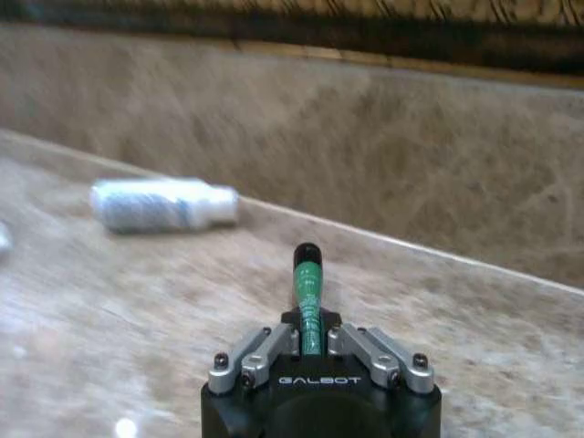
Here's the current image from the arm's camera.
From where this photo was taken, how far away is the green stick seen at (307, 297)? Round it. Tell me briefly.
21 cm or so.

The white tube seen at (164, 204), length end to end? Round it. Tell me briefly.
14 cm or so.

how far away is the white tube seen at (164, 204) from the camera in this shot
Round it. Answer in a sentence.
It's roughly 29 cm from the lens.

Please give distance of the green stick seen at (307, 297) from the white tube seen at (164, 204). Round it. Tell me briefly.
~17 cm

